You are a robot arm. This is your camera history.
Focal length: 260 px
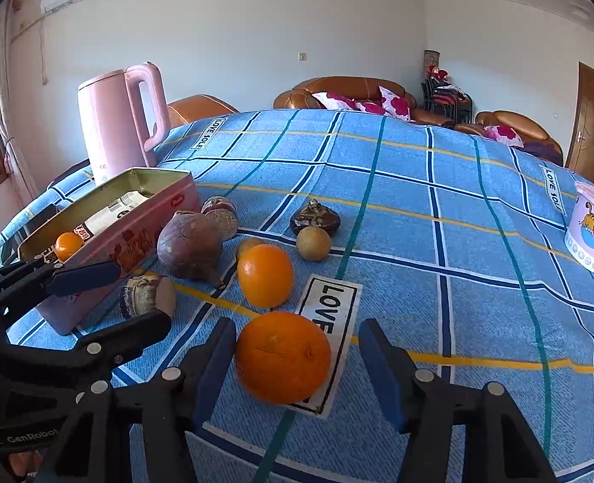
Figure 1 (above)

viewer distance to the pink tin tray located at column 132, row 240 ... 189 mm
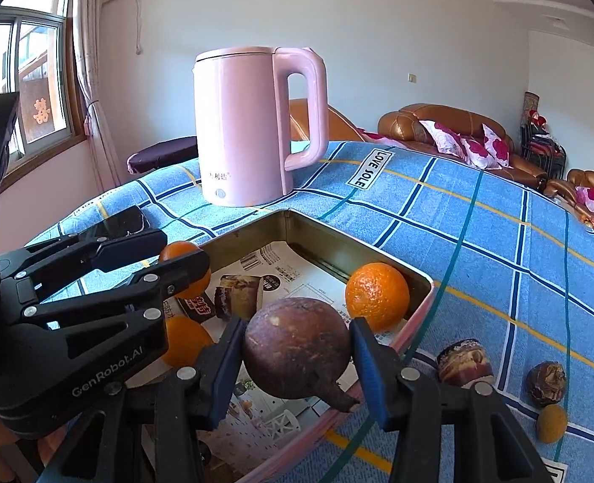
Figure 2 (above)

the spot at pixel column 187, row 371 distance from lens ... 71 mm
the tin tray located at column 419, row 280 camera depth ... 152 mm
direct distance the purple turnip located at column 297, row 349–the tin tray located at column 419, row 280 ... 103 mm
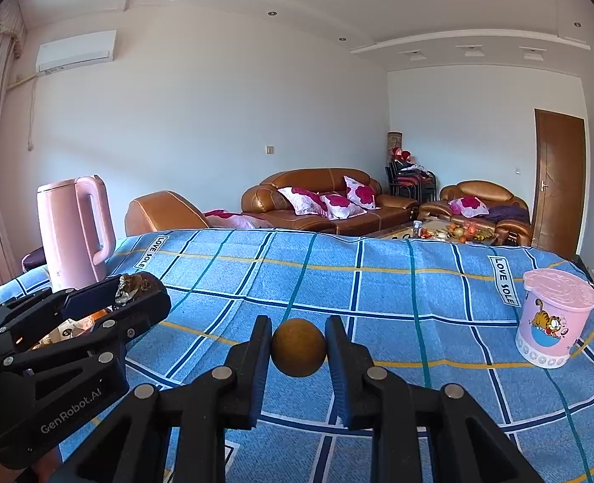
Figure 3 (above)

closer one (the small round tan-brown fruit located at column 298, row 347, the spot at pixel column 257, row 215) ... the small round tan-brown fruit located at column 298, row 347
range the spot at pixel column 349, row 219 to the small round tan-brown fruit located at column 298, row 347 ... 2432 mm
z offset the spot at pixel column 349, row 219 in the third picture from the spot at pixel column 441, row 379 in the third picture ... 2288 mm
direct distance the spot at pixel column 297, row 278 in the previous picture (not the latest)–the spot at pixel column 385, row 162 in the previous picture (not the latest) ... 243 mm
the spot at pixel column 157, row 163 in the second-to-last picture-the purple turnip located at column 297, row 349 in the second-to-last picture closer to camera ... the purple turnip located at column 297, row 349 in the second-to-last picture
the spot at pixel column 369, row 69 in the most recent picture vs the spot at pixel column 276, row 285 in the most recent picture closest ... the spot at pixel column 276, row 285 in the most recent picture
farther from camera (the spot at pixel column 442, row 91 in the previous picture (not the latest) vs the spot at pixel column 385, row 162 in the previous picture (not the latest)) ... the spot at pixel column 442, row 91 in the previous picture (not the latest)
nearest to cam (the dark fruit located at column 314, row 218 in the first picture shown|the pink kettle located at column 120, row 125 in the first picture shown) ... the dark fruit
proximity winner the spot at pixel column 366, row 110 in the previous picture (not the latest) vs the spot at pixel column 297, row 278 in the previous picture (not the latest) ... the spot at pixel column 297, row 278 in the previous picture (not the latest)
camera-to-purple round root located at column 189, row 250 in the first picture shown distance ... 160 mm
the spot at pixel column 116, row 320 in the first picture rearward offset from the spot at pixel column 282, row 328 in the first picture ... 40 mm
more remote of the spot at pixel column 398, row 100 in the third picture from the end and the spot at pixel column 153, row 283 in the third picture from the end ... the spot at pixel column 398, row 100 in the third picture from the end
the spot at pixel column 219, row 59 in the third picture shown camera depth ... 2135 mm
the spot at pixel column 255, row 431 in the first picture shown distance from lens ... 97 mm
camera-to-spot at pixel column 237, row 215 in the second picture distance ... 314 mm
